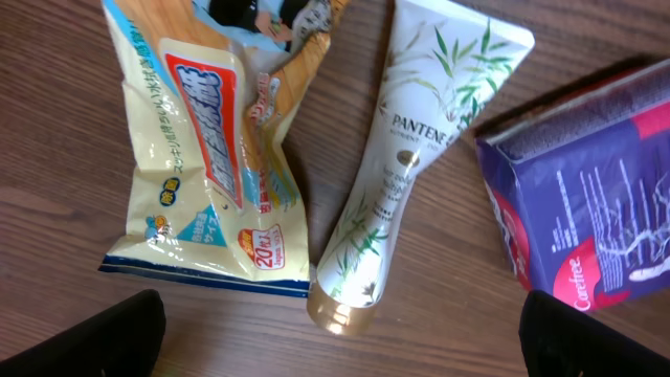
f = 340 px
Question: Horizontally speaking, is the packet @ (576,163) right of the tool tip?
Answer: yes

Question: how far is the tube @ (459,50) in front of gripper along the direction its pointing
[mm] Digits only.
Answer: 121

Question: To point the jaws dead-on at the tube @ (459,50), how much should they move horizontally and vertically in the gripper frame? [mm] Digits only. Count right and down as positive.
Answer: (65, -59)

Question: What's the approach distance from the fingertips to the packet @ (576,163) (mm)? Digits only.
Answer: 91

